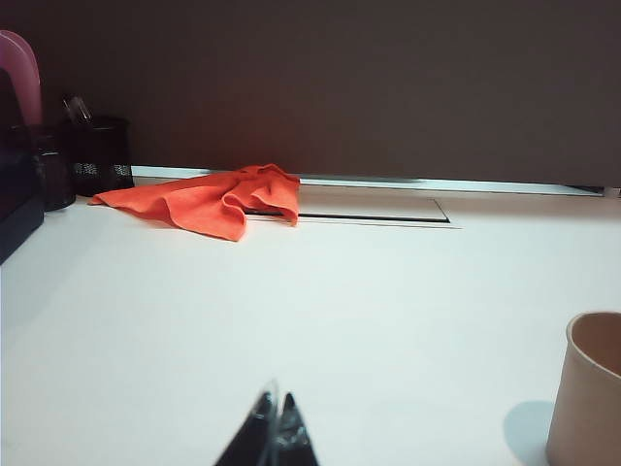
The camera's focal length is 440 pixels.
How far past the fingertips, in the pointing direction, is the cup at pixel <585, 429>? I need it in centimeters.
around 9.8 cm
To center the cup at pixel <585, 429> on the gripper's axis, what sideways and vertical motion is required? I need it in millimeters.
right 155 mm, down 133 mm
